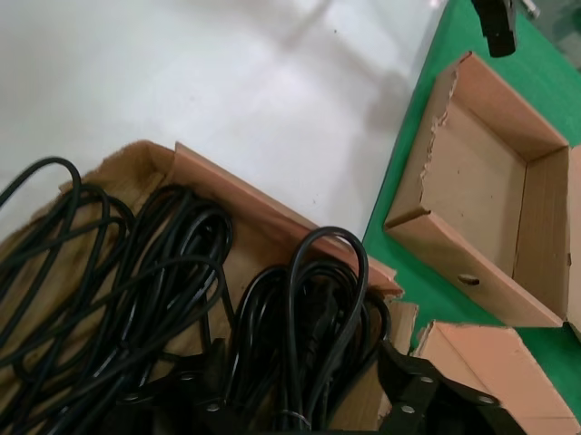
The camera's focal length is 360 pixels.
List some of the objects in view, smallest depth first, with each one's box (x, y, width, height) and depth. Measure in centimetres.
1. cardboard box: [0, 141, 402, 268]; 26.4 cm
2. cardboard box: [414, 322, 167, 113]; 27.3 cm
3. cardboard box: [385, 53, 196, 276]; 40.4 cm

